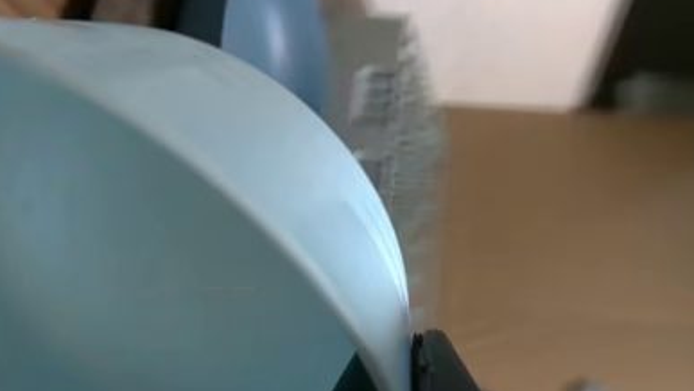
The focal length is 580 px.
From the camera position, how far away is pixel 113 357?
14.1cm

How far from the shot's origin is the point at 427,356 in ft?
0.264

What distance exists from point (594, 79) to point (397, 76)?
57.5cm

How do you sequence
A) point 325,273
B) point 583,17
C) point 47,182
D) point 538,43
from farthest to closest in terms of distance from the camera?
point 538,43, point 583,17, point 47,182, point 325,273

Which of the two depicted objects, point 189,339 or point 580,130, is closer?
point 189,339

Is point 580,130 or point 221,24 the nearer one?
point 221,24

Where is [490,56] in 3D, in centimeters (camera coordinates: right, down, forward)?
(24.8, -23.9, 97.2)

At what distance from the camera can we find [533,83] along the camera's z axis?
1053mm

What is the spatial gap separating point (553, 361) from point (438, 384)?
1126 mm

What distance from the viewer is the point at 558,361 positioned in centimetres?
108.9

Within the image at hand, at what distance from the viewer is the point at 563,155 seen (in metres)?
1.153

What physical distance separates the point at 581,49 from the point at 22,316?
3.055 ft

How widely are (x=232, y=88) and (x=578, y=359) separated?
3.747ft

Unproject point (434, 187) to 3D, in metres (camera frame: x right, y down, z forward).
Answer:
(0.177, -0.017, 1.152)

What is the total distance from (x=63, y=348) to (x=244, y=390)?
4.1cm

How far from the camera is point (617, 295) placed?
108.6 cm

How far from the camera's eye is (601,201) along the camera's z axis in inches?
44.16

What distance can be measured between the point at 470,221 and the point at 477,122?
0.686 feet

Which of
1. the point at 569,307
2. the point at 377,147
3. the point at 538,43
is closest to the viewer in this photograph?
the point at 377,147

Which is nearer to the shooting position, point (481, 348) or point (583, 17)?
point (583, 17)

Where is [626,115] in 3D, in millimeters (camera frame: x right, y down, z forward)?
(573, -162, 1137)

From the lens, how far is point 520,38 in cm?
89.4

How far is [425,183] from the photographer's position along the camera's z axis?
1056mm
